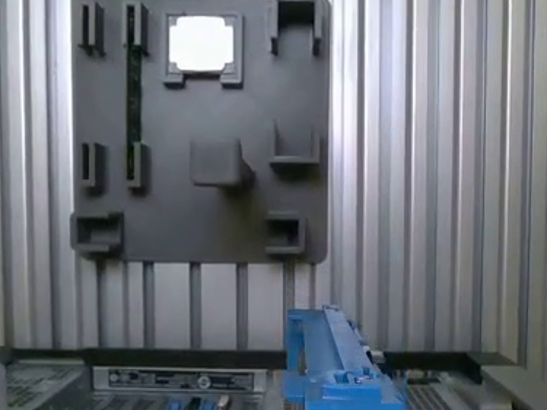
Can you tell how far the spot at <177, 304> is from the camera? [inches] around 18.8 inches
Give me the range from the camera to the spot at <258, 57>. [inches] around 19.0 inches
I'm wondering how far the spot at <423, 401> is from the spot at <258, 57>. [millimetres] around 295 millimetres
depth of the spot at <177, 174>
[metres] around 0.478 metres
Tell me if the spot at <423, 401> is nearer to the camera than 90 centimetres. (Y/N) Y
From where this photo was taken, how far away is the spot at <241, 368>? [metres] around 0.458 metres
